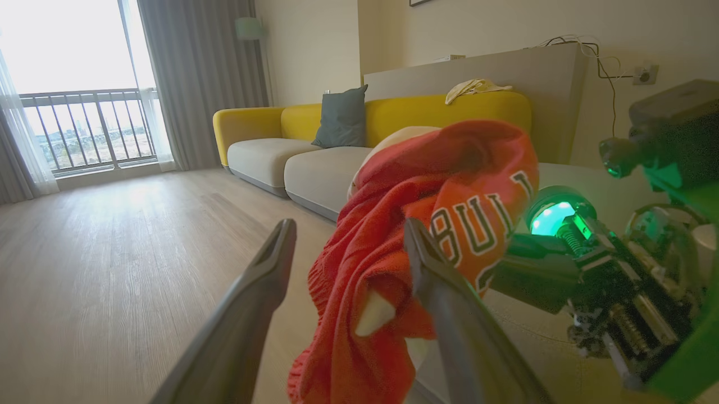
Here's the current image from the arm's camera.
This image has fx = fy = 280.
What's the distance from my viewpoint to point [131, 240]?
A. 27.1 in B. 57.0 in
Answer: B.
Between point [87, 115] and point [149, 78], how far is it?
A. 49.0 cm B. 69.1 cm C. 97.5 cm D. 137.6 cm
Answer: B.
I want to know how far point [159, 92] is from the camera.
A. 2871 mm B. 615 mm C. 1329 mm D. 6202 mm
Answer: A.
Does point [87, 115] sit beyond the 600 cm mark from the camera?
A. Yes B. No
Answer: B.
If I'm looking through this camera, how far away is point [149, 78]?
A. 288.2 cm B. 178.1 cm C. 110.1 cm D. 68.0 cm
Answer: A.
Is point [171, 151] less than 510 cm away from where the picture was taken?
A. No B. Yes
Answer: B.
